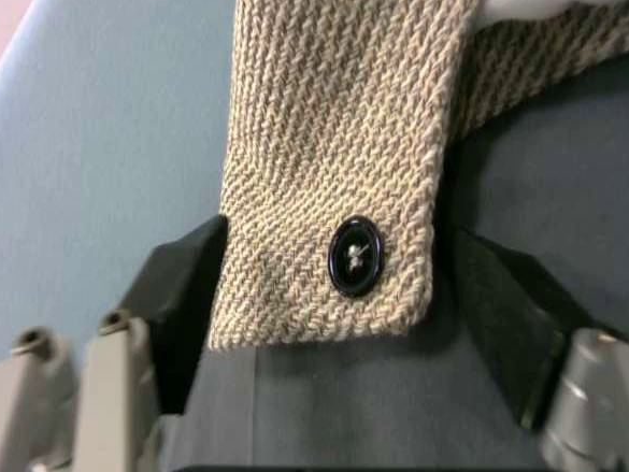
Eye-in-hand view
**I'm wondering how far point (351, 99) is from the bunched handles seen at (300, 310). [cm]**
not in the image

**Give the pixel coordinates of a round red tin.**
not in this picture

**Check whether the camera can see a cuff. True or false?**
true

